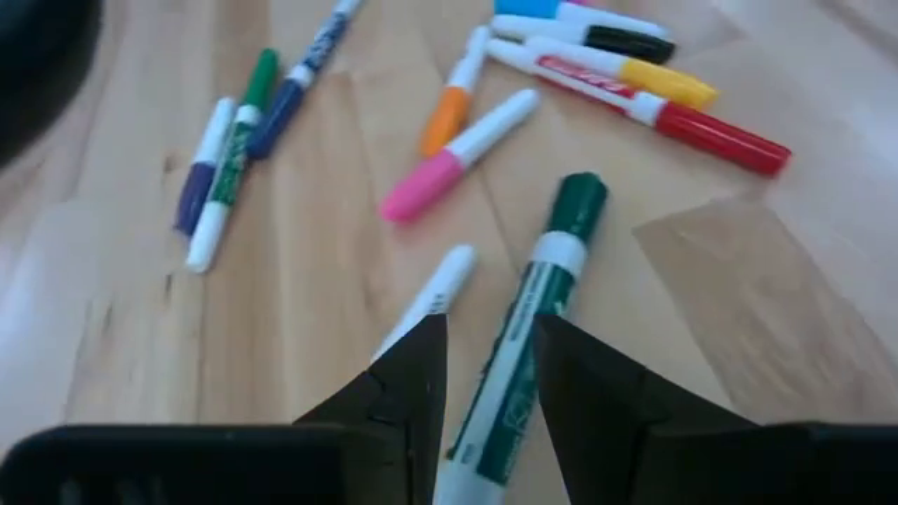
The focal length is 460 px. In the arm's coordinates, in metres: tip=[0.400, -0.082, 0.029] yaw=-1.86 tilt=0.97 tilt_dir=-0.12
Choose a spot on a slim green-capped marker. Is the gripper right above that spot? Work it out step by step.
Slim green-capped marker: at (540, 303)
Going straight down, the gripper lands at: (508, 370)
Error right in the picture ~ 0.012 m
Error up in the picture ~ 0.019 m
Picture right, in the arm's axes = (cos(yaw), sin(yaw)) = (cos(-1.86), sin(-1.86)) = (-0.285, -0.958)
Picture up, in the arm's axes = (-sin(yaw), cos(yaw)) = (0.958, -0.285)
Move = error right * picture right + error up * picture up = 0.012 * (-0.285, -0.958) + 0.019 * (0.958, -0.285) = (0.015, -0.017) m
Goal = tip + move = (0.400, -0.082) + (0.015, -0.017) = (0.415, -0.099) m
Distance to move = sqrt(0.015**2 + (-0.017)**2) = 0.023 m
Lined up (within 0.02 m)? 0.023 >= 0.02, so no
